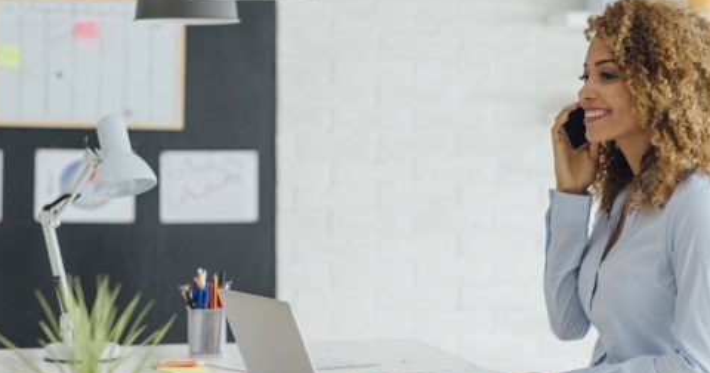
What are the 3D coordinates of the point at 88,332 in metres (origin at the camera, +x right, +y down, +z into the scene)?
(-0.30, 0.16, 1.48)

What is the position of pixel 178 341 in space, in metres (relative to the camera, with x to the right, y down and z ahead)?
(-0.55, 0.48, 4.14)

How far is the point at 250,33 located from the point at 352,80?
1.17 feet

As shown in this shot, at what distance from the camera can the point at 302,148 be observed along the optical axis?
4.21 metres

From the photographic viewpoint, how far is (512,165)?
4.31 metres

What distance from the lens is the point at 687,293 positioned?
2262 mm

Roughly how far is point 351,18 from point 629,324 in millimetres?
2018

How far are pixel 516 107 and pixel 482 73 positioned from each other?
158 millimetres

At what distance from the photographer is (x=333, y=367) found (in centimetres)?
275

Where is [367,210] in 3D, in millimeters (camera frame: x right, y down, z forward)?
(41, 79, 4249)

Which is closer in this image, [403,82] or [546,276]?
[546,276]

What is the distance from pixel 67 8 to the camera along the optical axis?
4.06 metres

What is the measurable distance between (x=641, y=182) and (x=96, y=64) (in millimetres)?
2114

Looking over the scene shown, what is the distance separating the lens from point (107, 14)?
409cm

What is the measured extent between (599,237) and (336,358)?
64 centimetres

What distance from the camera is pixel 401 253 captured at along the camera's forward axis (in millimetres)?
4274

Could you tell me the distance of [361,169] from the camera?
13.9 ft

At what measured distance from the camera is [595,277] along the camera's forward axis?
2.56m

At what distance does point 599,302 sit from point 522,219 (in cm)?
183

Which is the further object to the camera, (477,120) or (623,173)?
(477,120)

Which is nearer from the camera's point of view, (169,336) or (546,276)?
(546,276)
